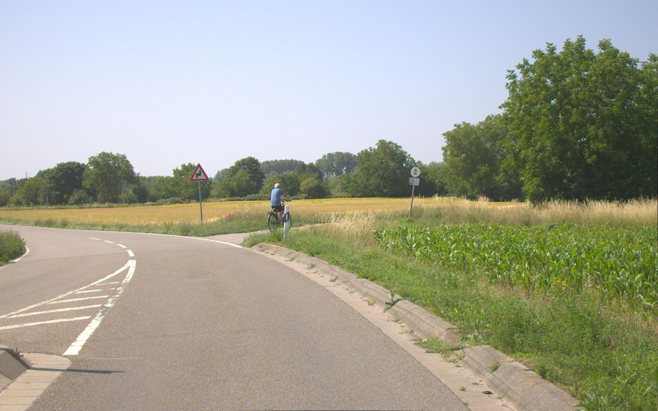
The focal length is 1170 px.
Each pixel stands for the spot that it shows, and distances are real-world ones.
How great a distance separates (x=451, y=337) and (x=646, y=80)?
61804mm

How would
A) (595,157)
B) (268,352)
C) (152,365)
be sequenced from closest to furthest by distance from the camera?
1. (152,365)
2. (268,352)
3. (595,157)

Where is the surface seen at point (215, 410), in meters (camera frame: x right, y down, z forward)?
(-0.76, 1.41, 7.98)

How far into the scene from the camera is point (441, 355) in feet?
35.4

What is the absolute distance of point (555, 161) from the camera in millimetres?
68808

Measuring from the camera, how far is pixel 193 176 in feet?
162

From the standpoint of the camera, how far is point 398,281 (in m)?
17.3

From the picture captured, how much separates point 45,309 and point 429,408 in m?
8.27

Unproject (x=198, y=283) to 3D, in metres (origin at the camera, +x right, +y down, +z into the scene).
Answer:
(-2.09, 1.33, 19.16)

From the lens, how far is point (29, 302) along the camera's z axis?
16428 millimetres

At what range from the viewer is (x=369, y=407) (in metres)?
8.20

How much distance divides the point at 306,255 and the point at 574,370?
17.0m

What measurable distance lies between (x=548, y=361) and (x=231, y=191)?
4092 cm

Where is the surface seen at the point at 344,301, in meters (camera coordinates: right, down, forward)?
(0.24, 1.34, 15.87)

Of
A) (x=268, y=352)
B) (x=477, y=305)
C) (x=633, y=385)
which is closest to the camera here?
(x=633, y=385)

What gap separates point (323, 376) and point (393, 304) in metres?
5.42

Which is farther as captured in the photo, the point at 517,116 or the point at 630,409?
the point at 517,116

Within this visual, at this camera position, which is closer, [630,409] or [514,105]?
[630,409]

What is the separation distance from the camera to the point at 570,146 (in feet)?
226

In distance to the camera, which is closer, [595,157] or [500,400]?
[500,400]

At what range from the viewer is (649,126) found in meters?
69.9

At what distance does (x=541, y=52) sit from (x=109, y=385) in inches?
2561

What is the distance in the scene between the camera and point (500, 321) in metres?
11.5
